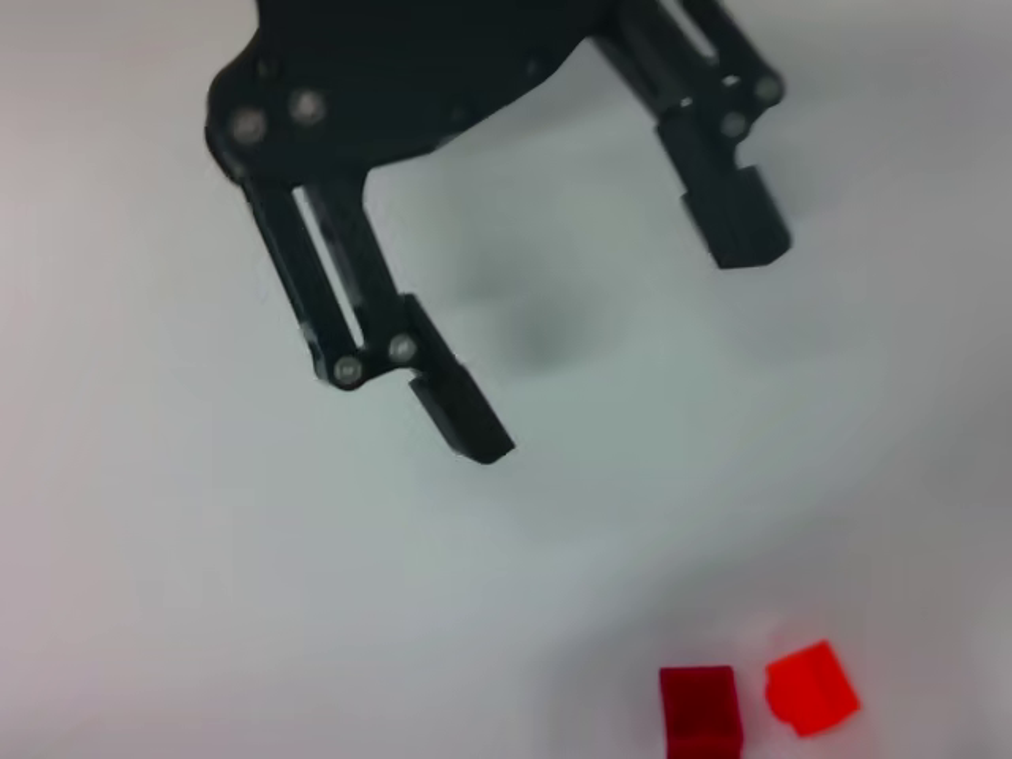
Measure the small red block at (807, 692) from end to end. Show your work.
Physical span ≈ 1.6 cm
Edges: (774, 710), (844, 673)
Span in the image = √((844 - 774)² + (710 - 673)²) = 79 px
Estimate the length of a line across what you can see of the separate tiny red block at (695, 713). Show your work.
Physical span ≈ 1.5 cm
Edges: (665, 717), (737, 709)
Span in the image = √((737 - 665)² + (717 - 709)²) = 72 px
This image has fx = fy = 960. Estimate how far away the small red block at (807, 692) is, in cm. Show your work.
Distance from the camera = focal length · physical span / span in the image = 960 · 1.6 / 79 = 19.4 cm
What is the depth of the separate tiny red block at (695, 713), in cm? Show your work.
Distance from the camera = focal length · physical span / span in the image = 960 · 1.5 / 72 = 20.0 cm
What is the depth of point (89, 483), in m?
0.23
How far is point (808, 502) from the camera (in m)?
0.22
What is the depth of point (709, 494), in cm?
21.9
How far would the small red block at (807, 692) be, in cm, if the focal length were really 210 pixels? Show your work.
Distance from the camera = focal length · physical span / span in the image = 210 · 1.6 / 79 = 4.3 cm
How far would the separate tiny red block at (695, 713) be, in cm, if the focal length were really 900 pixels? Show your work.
Distance from the camera = focal length · physical span / span in the image = 900 · 1.5 / 72 = 18.8 cm
